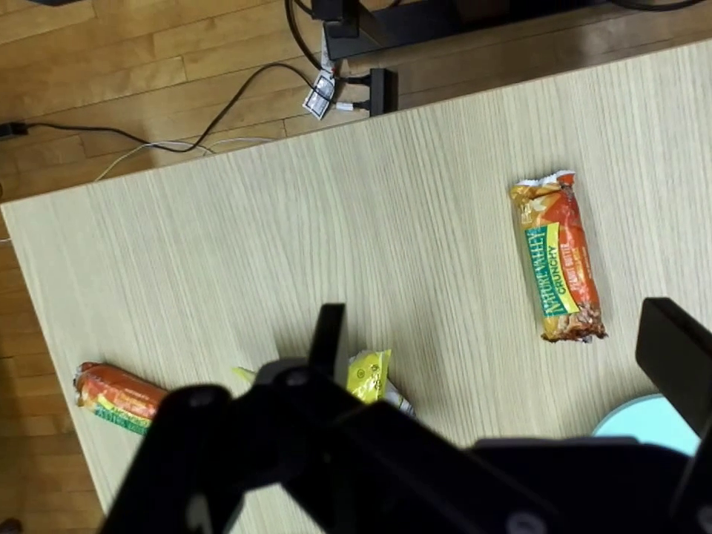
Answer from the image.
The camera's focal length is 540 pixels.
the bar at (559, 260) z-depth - 37.1 cm
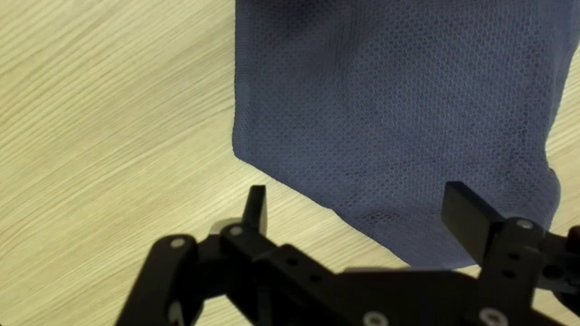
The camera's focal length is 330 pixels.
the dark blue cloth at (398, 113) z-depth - 30.1 cm
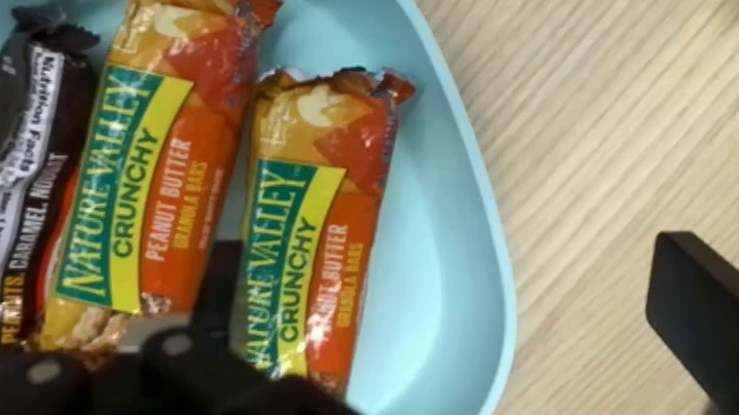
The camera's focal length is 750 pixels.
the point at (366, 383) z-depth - 25.3 cm
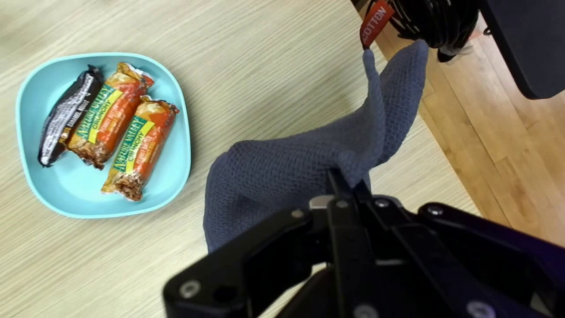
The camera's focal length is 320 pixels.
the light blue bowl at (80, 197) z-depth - 39.3 cm
